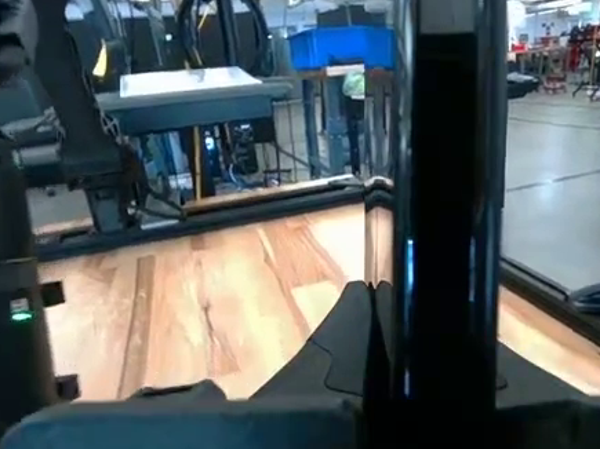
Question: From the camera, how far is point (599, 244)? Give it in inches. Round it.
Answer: Depth: 83 in.

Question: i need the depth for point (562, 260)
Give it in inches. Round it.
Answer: Approximately 79 in.

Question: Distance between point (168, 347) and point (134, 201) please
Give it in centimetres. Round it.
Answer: The distance is about 32 cm.

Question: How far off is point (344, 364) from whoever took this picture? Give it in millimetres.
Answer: Somewhere near 64 mm.

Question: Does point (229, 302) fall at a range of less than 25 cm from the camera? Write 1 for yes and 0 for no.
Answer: 0

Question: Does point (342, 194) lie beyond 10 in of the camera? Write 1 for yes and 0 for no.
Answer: 1

